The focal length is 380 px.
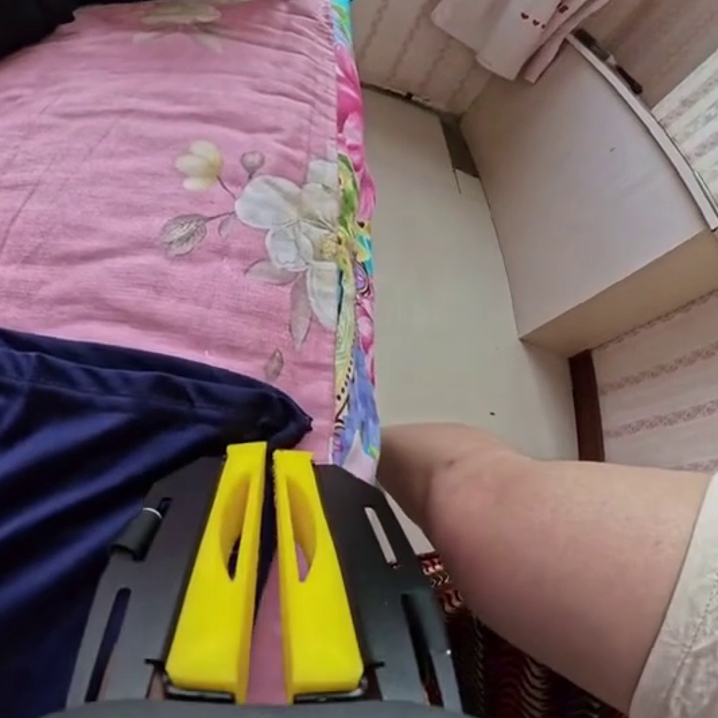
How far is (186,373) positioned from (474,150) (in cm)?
173.6

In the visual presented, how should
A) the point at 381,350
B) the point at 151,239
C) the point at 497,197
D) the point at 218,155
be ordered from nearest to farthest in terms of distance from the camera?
1. the point at 151,239
2. the point at 218,155
3. the point at 381,350
4. the point at 497,197

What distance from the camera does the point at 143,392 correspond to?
143 millimetres

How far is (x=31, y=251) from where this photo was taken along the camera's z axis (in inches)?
5.66

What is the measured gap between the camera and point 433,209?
128.7 cm

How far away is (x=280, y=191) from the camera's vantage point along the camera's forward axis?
0.737 ft

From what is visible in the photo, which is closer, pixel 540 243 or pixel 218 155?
pixel 218 155

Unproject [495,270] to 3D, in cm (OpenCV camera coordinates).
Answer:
(46.2, -31.0, 126.7)

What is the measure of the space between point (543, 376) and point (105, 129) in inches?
47.77

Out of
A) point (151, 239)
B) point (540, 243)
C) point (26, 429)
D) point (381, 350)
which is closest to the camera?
point (26, 429)

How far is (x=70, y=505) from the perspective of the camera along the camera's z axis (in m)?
0.113

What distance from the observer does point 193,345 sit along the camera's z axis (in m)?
0.164

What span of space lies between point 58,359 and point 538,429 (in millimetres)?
1143

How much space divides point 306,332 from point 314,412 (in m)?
0.043

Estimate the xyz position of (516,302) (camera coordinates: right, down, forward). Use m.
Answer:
(0.511, -0.196, 1.205)

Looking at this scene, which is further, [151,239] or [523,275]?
[523,275]

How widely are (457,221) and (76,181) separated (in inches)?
51.12

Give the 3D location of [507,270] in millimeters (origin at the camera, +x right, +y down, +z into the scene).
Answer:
(509, -315, 1273)

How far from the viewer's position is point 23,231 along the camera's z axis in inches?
5.73

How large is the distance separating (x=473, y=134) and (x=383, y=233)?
2.795 ft

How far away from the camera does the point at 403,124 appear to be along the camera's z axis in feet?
4.846

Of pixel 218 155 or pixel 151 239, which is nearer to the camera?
pixel 151 239

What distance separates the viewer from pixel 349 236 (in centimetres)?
25.9
